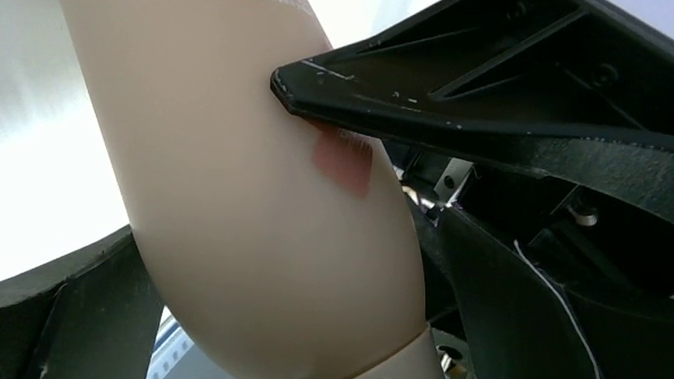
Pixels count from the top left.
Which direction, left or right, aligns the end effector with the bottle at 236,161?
The bottle at 236,161? left.
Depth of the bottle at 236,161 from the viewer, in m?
The camera is 0.087 metres from the bottle at 236,161.
